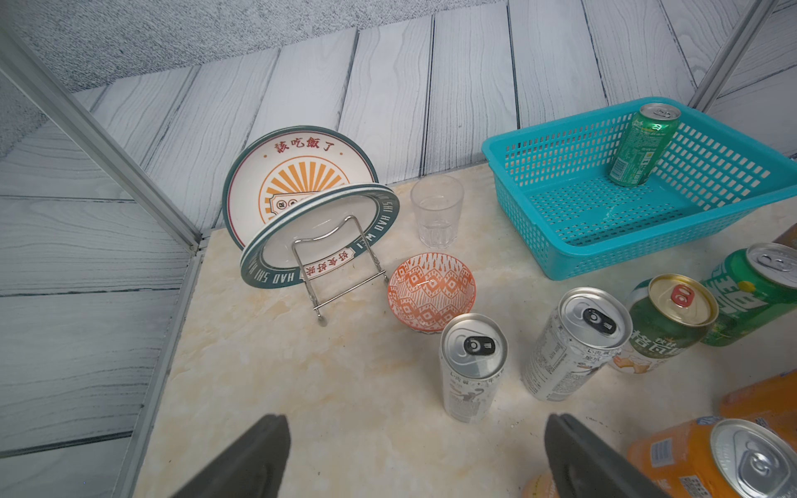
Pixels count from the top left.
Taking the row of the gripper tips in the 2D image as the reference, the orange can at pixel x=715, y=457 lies below it.
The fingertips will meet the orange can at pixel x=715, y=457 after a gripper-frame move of 21.0 cm right, 10.8 cm down and 5.1 cm forward.
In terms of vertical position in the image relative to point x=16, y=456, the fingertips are further up.
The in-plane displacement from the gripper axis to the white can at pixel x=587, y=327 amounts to 14.3 cm right and 5.5 cm down.
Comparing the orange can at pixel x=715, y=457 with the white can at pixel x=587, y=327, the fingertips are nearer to the white can.
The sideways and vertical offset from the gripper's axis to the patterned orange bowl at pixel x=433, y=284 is 3.7 cm right and 12.2 cm down.
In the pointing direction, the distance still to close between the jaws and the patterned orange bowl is 28.9 cm.
